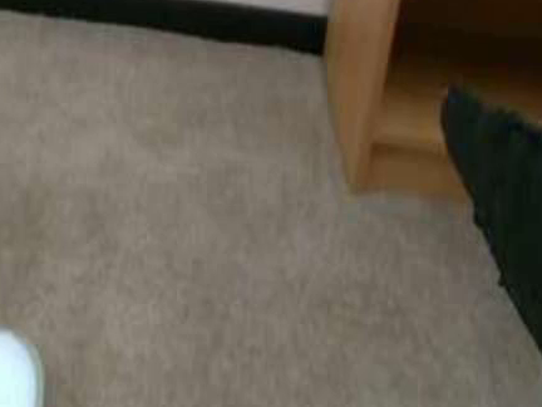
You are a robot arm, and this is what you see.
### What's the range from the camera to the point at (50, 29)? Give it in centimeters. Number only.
97.9

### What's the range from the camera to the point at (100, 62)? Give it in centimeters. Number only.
93.6

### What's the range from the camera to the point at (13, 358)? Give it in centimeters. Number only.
50.5

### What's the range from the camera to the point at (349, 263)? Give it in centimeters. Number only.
72.7

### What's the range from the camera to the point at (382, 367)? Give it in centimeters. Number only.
63.6

